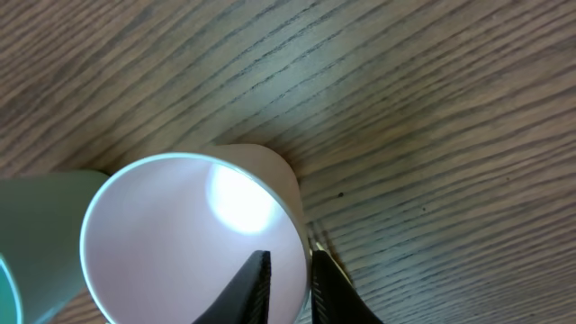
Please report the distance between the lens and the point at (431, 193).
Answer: Approximately 6.4 inches.
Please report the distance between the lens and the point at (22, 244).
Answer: Approximately 4.5 inches.
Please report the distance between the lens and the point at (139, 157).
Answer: Approximately 7.1 inches.
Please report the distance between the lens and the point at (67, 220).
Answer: Approximately 5.4 inches.
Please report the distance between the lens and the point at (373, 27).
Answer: Approximately 5.8 inches.
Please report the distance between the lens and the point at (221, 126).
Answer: Approximately 6.6 inches.
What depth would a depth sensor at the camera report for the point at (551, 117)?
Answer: About 5.8 inches.
